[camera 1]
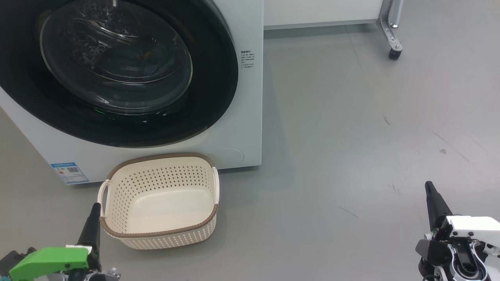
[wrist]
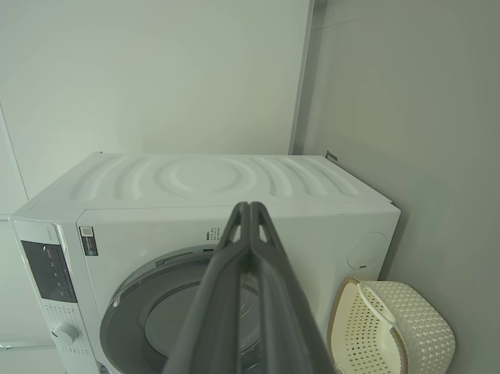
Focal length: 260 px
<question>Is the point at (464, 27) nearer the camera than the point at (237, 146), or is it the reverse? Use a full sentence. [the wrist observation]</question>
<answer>Of the point at (464, 27) and the point at (237, 146), the camera is closer to the point at (464, 27).</answer>
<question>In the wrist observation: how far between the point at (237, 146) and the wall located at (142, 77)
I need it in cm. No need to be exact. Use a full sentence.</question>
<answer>The Euclidean distance from the point at (237, 146) to the wall located at (142, 77) measures 43cm.</answer>
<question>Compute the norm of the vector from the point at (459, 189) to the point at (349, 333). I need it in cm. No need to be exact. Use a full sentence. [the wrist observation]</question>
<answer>The point at (459, 189) and the point at (349, 333) are 39cm apart.</answer>
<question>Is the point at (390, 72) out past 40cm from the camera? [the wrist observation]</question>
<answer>yes</answer>
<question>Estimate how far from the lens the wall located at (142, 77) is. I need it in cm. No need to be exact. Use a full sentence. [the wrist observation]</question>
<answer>The wall located at (142, 77) has a depth from the camera of 95cm.</answer>
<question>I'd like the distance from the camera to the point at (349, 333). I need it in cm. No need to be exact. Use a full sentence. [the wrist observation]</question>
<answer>Along the camera's viewing axis, the point at (349, 333) is 59cm out.</answer>
